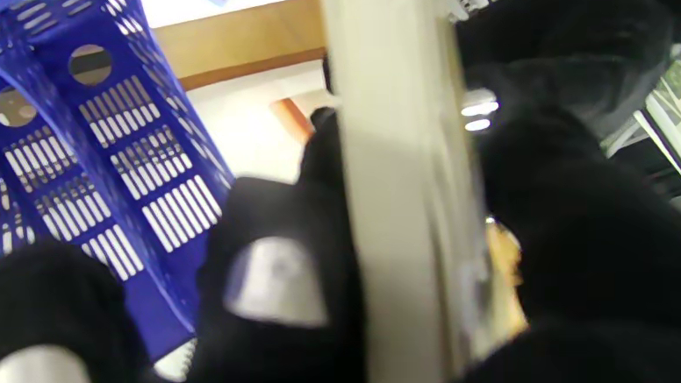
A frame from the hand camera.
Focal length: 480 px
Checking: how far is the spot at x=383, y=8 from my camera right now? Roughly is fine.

It's about 3 in away.

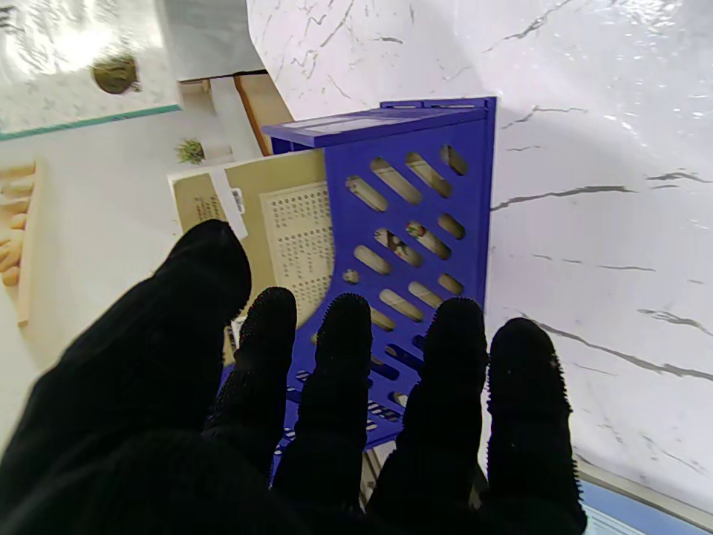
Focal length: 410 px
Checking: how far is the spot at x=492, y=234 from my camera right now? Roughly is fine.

It's about 12 in away.

